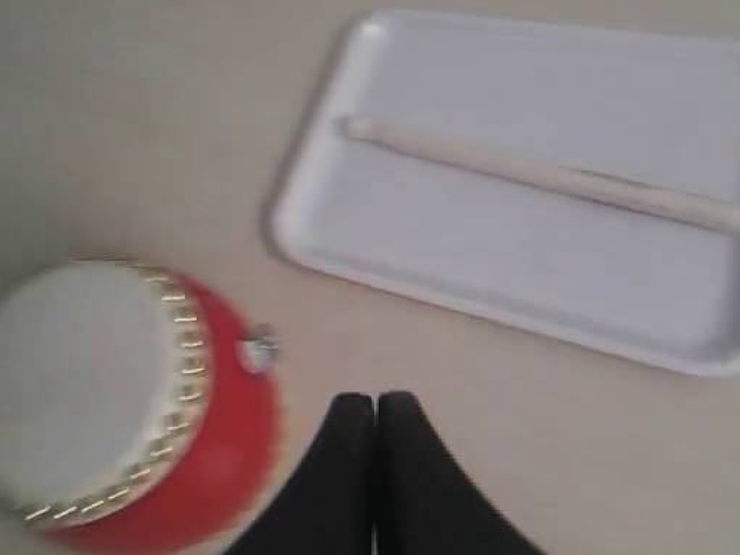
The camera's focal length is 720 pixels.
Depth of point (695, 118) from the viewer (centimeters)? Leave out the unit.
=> 38
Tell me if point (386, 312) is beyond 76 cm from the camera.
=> no
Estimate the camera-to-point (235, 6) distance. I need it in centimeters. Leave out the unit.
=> 51
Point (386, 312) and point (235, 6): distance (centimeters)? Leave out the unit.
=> 26
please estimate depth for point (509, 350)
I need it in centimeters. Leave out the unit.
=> 36
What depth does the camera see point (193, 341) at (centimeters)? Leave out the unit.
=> 30
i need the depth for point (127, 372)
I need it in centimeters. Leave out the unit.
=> 29
